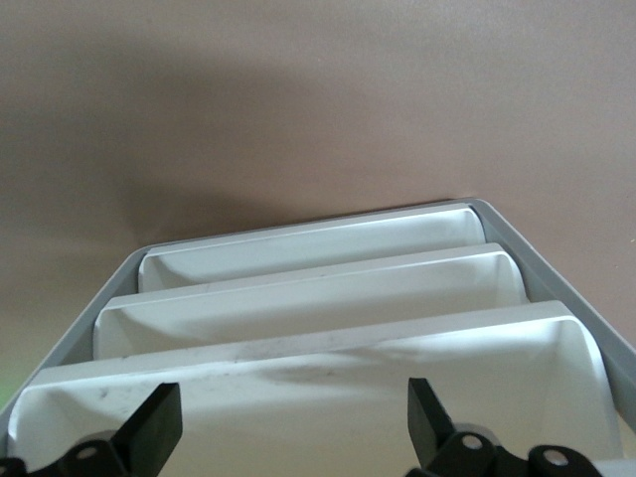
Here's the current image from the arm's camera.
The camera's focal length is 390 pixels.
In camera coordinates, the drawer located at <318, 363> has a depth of 17 cm.
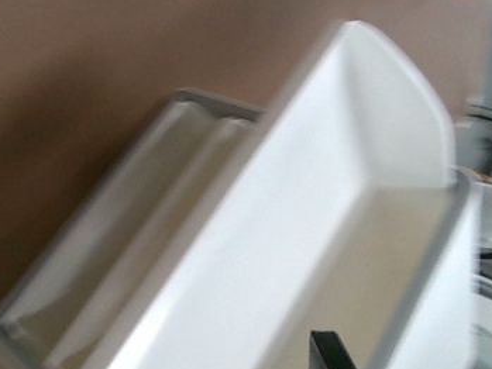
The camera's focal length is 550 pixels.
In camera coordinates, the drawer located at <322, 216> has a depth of 39 cm.
